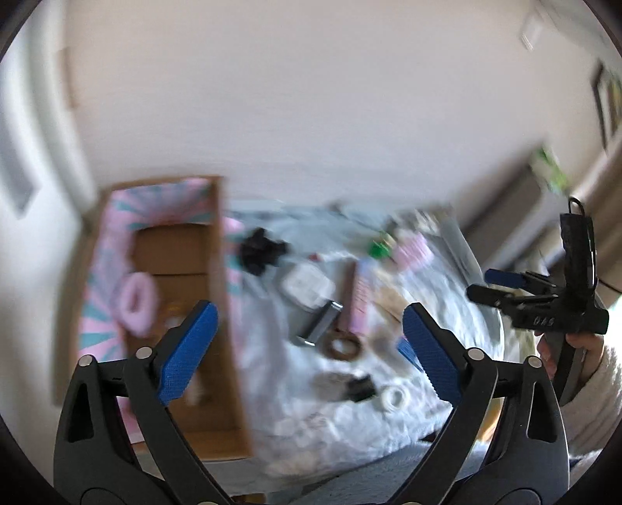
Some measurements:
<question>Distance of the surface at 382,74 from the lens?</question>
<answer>The z-distance from the camera to the surface at 382,74 is 241 millimetres.</answer>
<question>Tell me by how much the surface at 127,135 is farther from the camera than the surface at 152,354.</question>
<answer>The depth gap between the surface at 152,354 and the farther surface at 127,135 is 142 millimetres.</answer>
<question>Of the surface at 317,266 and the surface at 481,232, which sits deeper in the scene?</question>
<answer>Between the surface at 317,266 and the surface at 481,232, the object deeper in the scene is the surface at 481,232.</answer>
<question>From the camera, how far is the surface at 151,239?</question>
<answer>The surface at 151,239 sits 311 millimetres from the camera.</answer>
